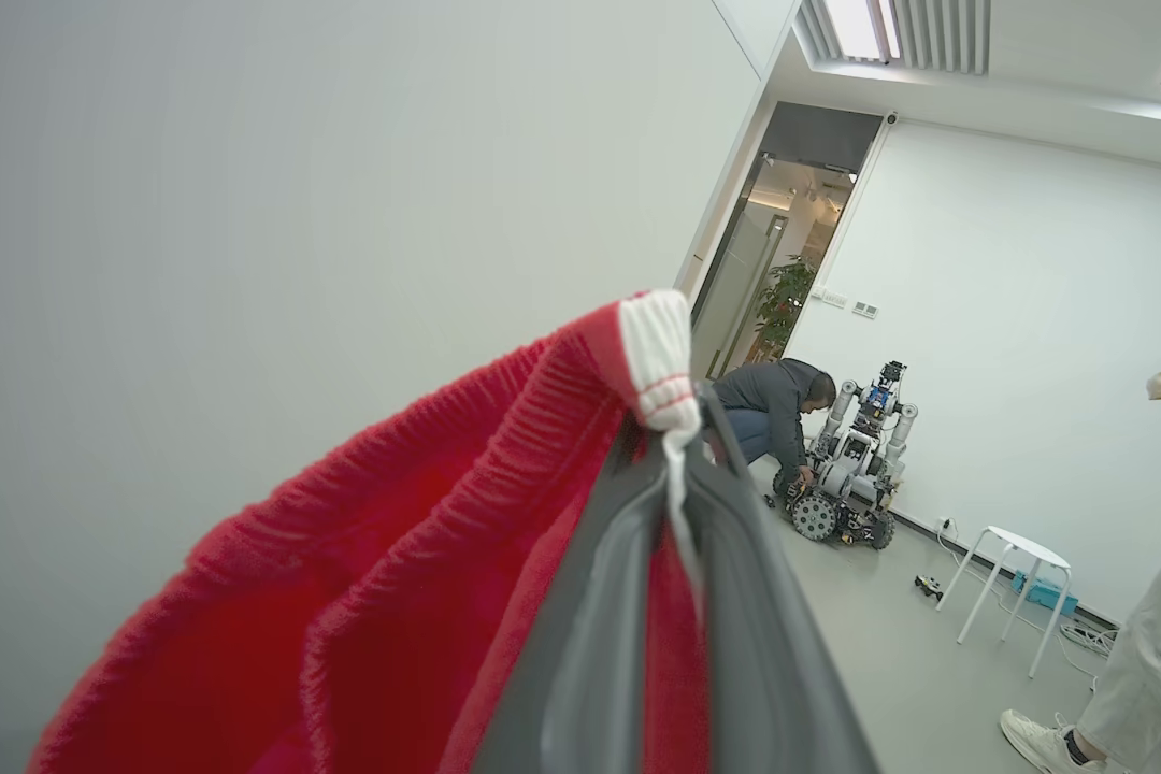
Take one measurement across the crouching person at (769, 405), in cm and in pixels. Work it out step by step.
Real size: about 55.6 cm
Edges: (757, 459), (780, 360)
Size in the image = sqrt((780 - 757)^2 + (459 - 360)^2) = 102 px
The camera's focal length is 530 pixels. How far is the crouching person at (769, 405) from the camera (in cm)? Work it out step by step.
Depth = focal length * real size / size in the image = 530 * 55.6 / 102 = 288.9 cm
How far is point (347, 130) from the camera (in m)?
0.516
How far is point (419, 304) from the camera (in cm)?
65.0
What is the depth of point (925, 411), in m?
3.756
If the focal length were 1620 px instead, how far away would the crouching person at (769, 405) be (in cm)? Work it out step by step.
Depth = focal length * real size / size in the image = 1620 * 55.6 / 102 = 883.1 cm
